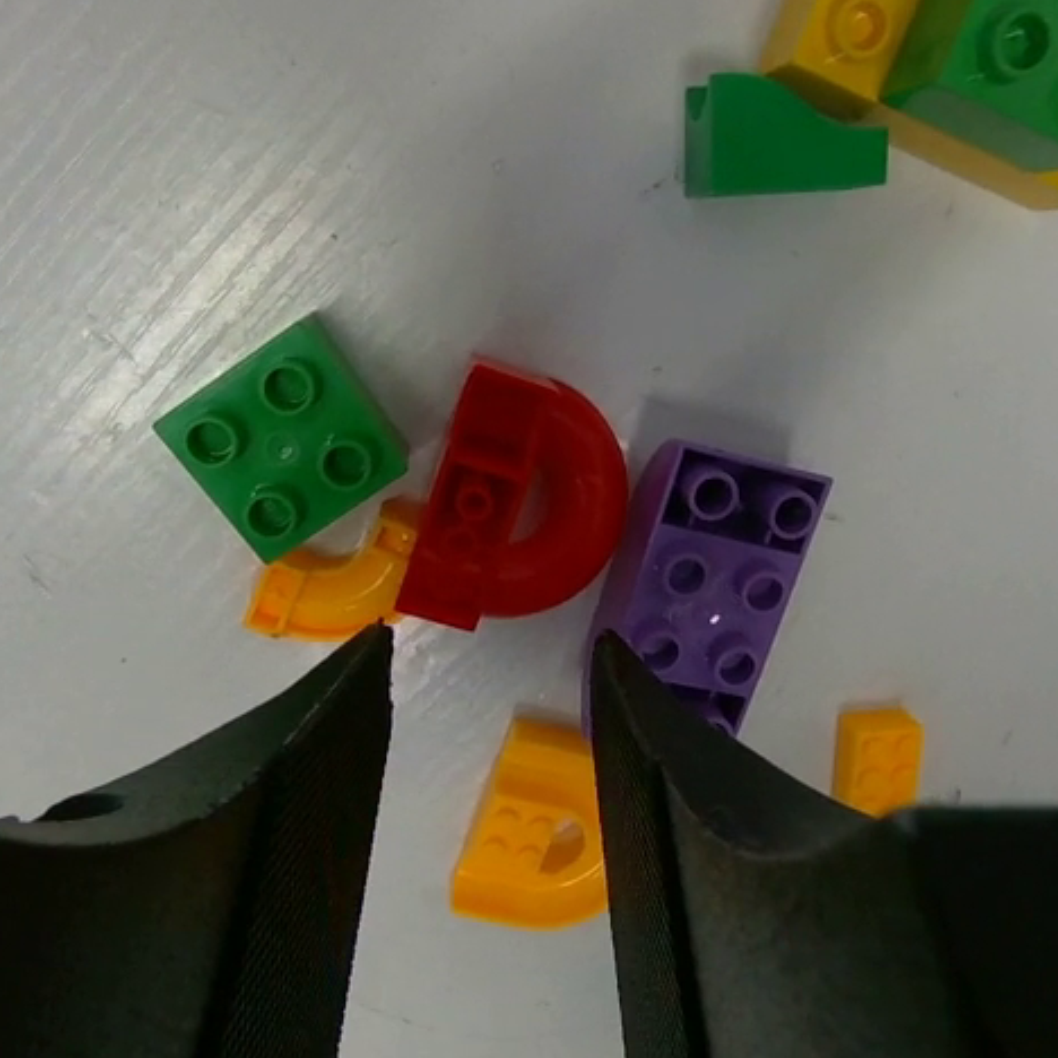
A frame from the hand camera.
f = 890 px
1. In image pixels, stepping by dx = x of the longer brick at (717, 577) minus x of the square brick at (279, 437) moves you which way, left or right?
Right.
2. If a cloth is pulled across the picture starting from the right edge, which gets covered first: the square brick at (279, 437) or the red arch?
The red arch.
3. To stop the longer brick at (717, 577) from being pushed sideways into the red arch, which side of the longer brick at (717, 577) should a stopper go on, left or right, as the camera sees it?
Left.
